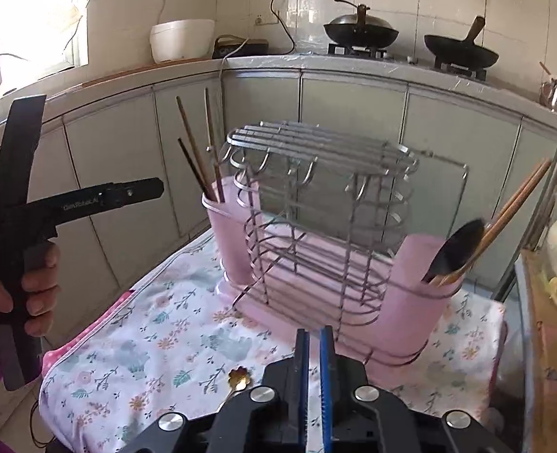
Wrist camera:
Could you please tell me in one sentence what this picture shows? It shows a pink dish rack with metal bars standing on a floral cloth in a kitchen, with black gripper jaws at the bottom of the view.
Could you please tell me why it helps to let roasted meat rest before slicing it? Resting helps the meat keep more of its juices when it is cut.
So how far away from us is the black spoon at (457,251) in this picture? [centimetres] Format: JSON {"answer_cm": 14.3}
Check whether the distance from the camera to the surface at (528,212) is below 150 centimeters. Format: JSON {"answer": true}
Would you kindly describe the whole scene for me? A pink rack with metal bars and utensil holders sits on a floral cloth, with a gold-coloured utensil lying in front of it. Behind it, a counter with pale cabinets below holds dark pans and a white container. Black gripper jaws reach in from the bottom, and a hand holds a black device at the left.
